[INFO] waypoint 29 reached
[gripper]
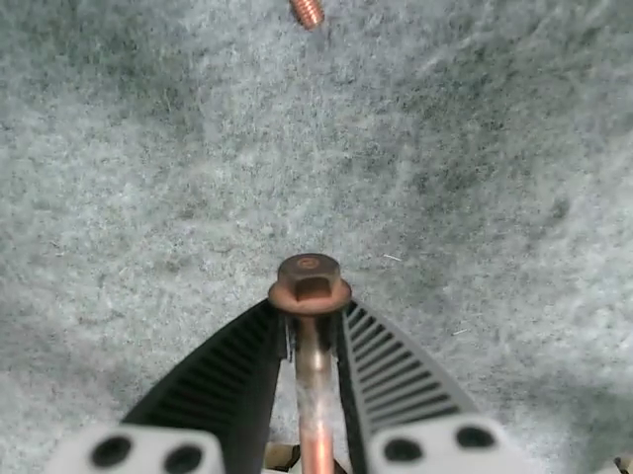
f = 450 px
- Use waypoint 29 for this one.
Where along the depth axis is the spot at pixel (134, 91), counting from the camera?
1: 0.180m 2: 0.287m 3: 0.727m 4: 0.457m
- 1
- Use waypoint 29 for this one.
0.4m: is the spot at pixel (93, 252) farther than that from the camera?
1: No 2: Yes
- 1
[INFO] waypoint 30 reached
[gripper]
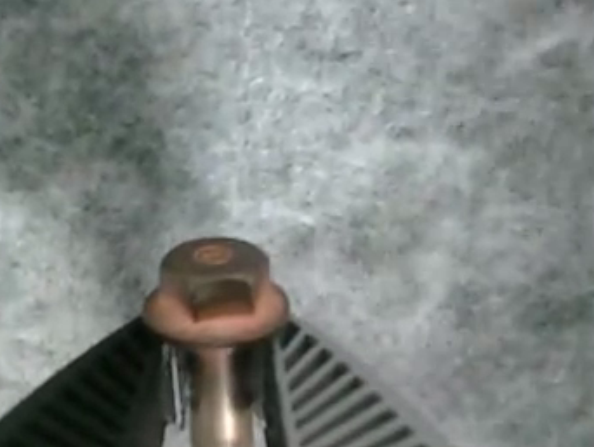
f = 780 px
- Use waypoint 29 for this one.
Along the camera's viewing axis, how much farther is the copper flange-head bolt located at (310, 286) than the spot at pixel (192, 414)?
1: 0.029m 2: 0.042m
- 1
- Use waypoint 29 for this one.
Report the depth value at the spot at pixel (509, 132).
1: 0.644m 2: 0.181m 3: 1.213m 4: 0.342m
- 2
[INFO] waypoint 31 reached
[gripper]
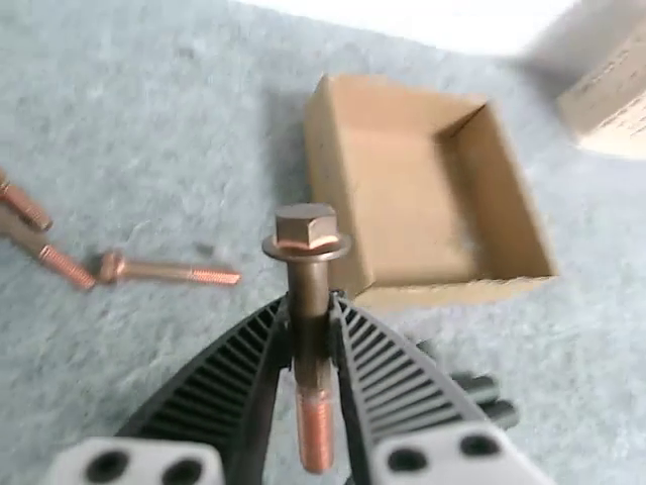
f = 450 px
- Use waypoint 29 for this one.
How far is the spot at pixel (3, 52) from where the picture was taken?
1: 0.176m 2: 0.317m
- 1
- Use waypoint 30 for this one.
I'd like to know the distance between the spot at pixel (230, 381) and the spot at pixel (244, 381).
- 0.002m
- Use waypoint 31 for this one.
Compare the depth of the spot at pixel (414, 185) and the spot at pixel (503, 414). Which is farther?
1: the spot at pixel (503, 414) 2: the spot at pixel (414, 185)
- 2
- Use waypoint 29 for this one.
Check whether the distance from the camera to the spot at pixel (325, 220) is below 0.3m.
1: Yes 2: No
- 1
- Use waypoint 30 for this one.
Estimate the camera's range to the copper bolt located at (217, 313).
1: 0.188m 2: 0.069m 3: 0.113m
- 3
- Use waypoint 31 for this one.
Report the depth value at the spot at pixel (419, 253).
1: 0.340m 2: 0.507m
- 1
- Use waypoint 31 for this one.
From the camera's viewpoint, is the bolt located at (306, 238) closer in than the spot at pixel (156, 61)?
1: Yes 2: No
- 1
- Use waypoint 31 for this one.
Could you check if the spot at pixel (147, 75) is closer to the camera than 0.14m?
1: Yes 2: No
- 2
